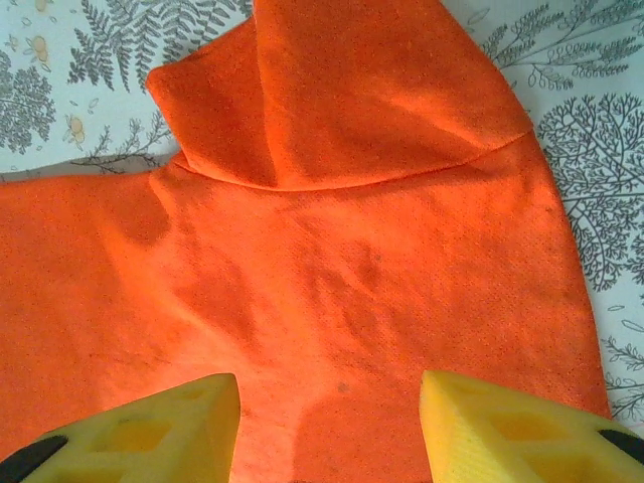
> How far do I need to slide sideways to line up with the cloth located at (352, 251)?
Right 1.3 cm
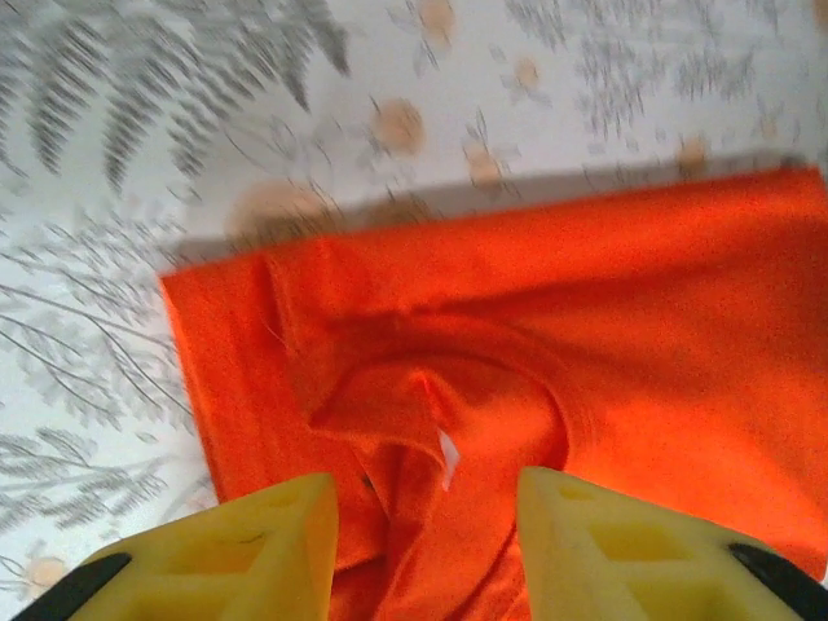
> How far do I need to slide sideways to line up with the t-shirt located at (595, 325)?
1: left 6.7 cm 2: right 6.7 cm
2: right 6.7 cm
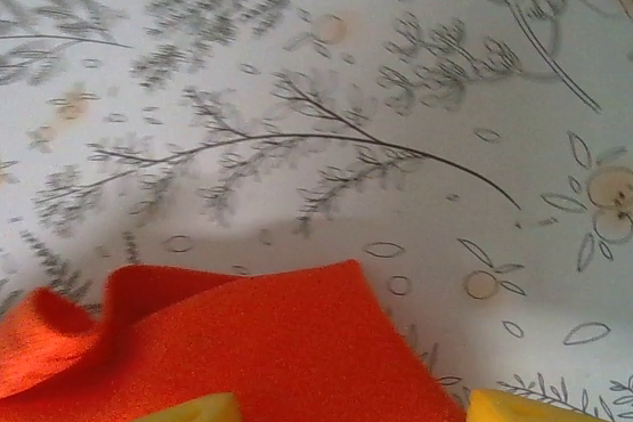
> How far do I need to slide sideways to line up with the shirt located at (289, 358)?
Left 1.5 cm
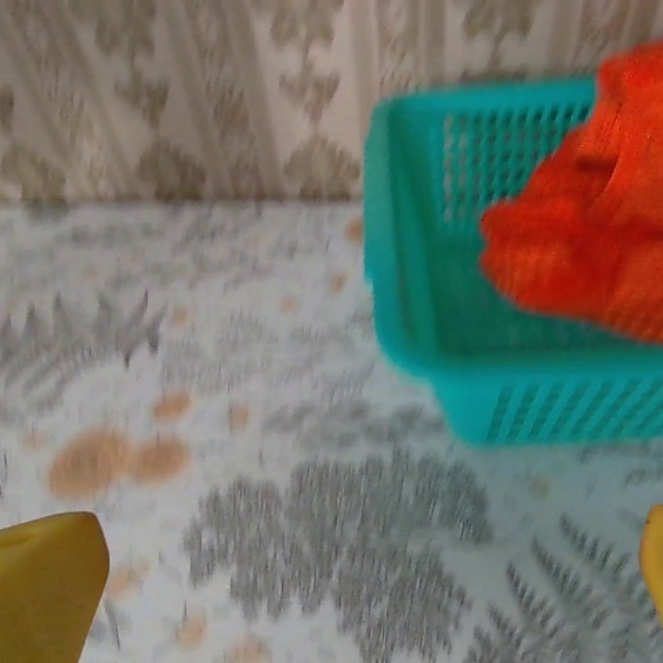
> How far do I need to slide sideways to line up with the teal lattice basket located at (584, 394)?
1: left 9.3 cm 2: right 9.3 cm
2: right 9.3 cm
